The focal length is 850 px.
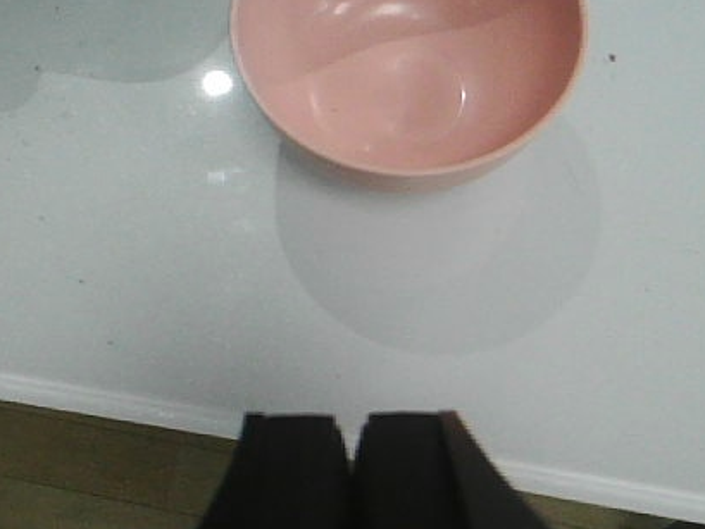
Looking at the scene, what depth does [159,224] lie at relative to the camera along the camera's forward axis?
0.35m

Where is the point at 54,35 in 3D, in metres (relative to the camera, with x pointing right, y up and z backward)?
(-0.137, 0.105, -0.386)

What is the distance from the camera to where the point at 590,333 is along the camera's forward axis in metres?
0.34

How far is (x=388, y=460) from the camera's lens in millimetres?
100

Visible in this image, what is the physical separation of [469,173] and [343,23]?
10.3 centimetres

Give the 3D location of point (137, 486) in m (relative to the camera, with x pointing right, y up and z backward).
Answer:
(-0.279, -0.288, -1.105)

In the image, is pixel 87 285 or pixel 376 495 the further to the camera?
pixel 87 285

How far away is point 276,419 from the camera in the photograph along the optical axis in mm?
104

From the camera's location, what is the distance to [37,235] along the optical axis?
35.0cm

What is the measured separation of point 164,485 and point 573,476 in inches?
34.61

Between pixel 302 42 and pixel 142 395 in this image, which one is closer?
pixel 142 395

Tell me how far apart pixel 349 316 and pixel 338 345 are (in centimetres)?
1.3

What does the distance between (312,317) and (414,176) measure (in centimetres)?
7.5

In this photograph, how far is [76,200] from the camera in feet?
1.17

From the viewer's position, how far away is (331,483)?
0.09 m

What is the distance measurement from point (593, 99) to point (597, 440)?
0.489 feet

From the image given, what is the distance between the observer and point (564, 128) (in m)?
0.37

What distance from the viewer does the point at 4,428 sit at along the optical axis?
3.713 ft

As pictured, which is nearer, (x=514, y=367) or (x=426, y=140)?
(x=514, y=367)

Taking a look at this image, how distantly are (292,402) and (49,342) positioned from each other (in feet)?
0.32

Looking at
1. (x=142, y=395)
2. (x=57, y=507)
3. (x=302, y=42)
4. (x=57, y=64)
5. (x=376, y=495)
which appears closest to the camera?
(x=376, y=495)

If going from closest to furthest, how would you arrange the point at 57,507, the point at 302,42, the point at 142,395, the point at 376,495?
the point at 376,495, the point at 142,395, the point at 302,42, the point at 57,507

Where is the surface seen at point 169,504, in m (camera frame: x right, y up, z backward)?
(-0.235, -0.308, -1.099)
